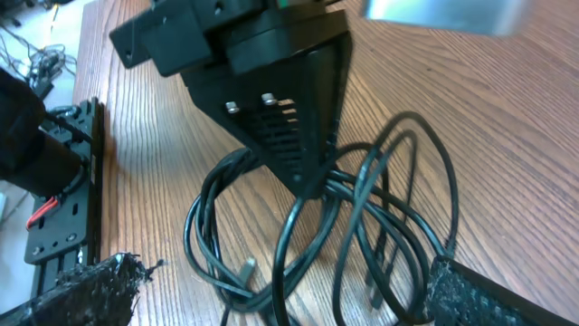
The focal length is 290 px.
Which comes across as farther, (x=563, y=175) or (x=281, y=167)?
(x=563, y=175)

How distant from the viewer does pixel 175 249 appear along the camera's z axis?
0.311 m

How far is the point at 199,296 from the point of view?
0.918 ft

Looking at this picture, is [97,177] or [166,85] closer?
[97,177]

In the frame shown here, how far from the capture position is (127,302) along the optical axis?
0.085 m

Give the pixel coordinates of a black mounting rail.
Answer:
(66, 221)

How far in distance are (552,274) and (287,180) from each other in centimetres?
24.5

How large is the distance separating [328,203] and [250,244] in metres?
0.165

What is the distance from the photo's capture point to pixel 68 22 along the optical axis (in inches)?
101.88

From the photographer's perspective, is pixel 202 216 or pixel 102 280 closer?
pixel 102 280

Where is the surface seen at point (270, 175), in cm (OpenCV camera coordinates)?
(-2.0, 1.5, 33.7)

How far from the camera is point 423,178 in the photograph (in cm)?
29.9

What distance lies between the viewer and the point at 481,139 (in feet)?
1.018

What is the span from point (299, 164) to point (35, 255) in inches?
13.37

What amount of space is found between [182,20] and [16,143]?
11.37 inches

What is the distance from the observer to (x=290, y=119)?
0.128 m

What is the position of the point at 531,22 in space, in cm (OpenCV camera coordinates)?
(32.4, -18.5, 38.6)

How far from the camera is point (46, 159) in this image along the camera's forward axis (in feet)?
1.022
